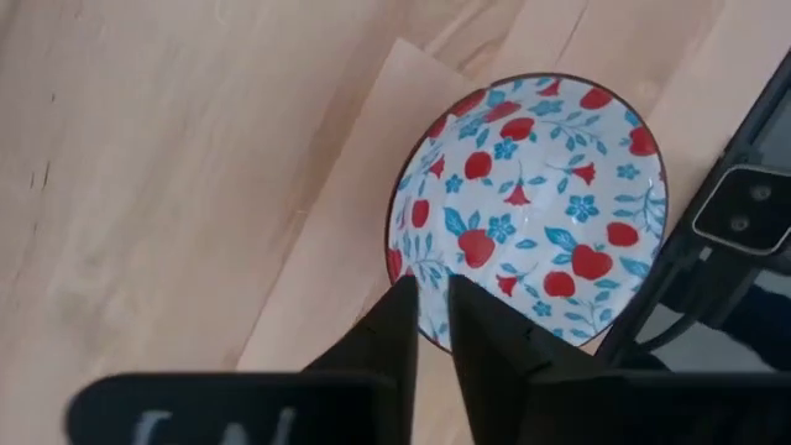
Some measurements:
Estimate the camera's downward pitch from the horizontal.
~73 deg
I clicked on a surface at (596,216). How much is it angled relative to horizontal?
~63 deg
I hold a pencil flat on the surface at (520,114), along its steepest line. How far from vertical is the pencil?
~27 deg
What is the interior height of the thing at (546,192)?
~5 cm
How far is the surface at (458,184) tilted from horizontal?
~15 deg
